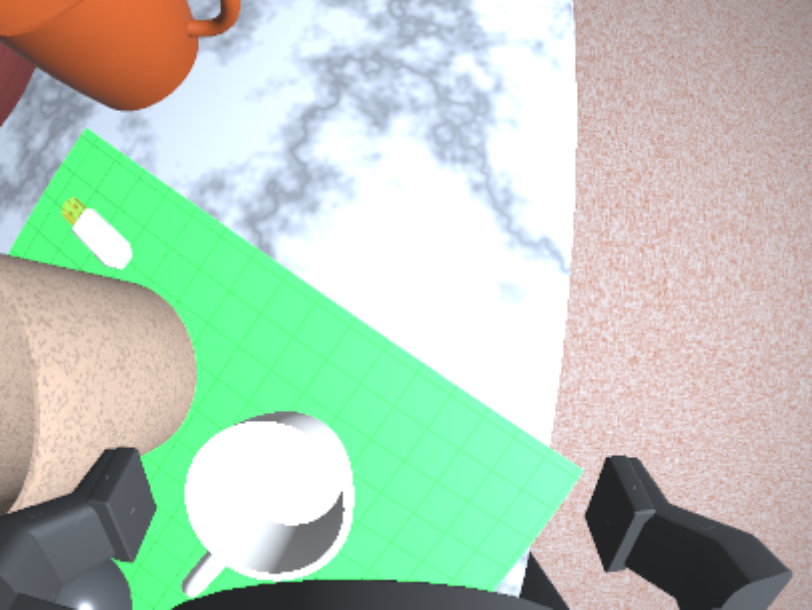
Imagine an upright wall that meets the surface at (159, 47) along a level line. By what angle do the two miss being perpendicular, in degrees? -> 85°
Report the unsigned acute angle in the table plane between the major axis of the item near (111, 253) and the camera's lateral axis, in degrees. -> 39°
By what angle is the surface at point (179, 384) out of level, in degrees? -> 89°
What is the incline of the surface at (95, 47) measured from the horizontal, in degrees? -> 88°
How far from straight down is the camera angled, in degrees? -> 4°
